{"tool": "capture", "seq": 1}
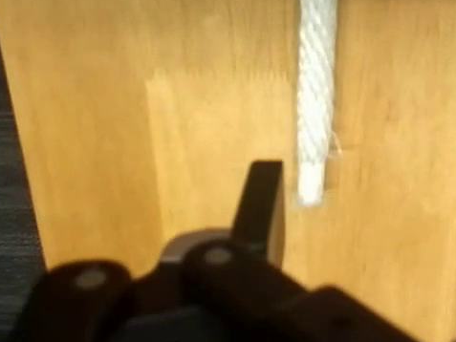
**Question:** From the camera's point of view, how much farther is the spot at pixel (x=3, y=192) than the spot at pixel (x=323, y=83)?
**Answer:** 110.9 centimeters

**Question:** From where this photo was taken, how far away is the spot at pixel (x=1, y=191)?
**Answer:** 142.7 centimeters

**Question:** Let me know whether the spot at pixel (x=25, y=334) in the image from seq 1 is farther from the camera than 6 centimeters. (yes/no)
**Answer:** Yes

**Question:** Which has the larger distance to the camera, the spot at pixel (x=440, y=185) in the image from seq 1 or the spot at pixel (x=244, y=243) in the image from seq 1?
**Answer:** The spot at pixel (x=440, y=185) in the image from seq 1

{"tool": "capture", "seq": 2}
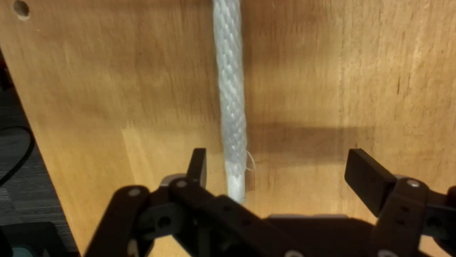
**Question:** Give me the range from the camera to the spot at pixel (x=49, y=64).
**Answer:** 17.4 centimeters

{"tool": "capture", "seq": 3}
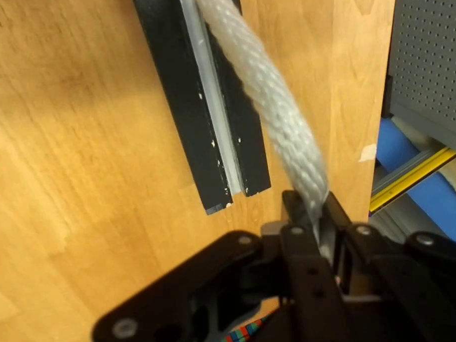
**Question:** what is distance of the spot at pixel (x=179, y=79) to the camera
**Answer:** 26.4 centimeters

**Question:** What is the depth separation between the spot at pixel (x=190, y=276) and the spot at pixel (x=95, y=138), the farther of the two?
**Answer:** 22.5 centimeters

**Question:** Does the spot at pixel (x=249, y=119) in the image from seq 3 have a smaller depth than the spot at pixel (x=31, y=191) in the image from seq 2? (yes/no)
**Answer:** Yes

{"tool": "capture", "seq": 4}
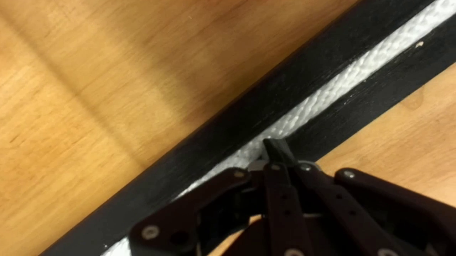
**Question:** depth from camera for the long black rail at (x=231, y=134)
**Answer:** 17.2 centimeters

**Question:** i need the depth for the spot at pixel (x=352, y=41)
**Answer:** 15.8 centimeters

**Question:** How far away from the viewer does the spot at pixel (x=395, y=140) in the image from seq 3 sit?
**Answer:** 119.3 centimeters

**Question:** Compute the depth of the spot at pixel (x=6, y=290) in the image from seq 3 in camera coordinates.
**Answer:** 37.8 centimeters

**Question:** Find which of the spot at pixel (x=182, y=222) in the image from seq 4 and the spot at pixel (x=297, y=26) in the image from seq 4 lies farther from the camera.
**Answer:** The spot at pixel (x=297, y=26) in the image from seq 4

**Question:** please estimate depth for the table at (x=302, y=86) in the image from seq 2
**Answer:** 17.4 centimeters

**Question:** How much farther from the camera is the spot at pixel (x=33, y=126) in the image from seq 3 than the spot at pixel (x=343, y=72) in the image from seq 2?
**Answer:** 13.3 centimeters

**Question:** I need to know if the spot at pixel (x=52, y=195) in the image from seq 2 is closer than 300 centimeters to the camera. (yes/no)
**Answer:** Yes

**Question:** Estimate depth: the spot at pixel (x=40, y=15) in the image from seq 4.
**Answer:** 20.2 centimeters

